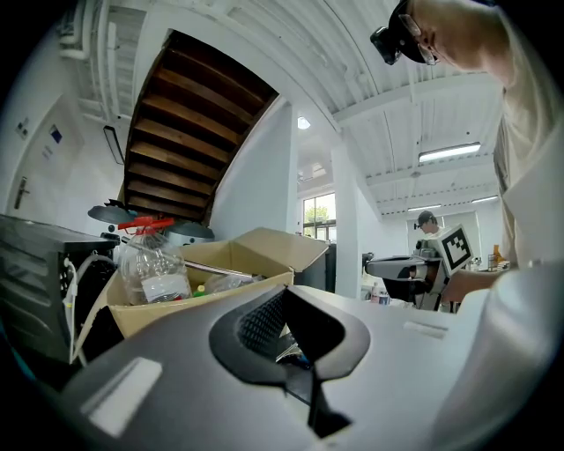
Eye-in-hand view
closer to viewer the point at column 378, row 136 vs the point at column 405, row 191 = the point at column 378, row 136
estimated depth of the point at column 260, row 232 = 0.88 metres
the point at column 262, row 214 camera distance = 1.04 metres
